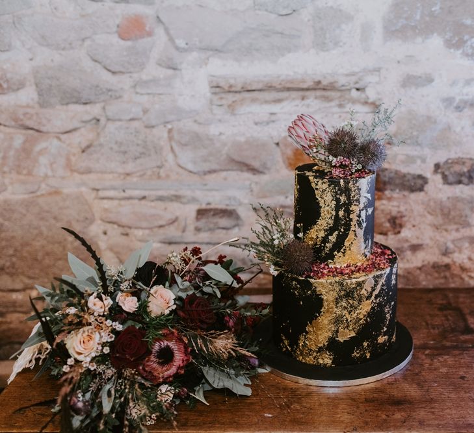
From the lens, the black wedding cake located at (333, 263) is about 4 ft away.
The silver cake board appears at a camera distance of 4 ft.
Between the floral arrangement located at (345, 142) and the rough stone block located at (293, 81), the one that lies farther from the camera is the rough stone block.
In camera coordinates, point (167, 177) has a depth of 6 ft.
The z-distance from the camera to point (227, 305) is 5 ft.
The camera sees point (243, 198) at a depth of 6 ft.
The z-distance from the camera to point (387, 102) is 5 ft.
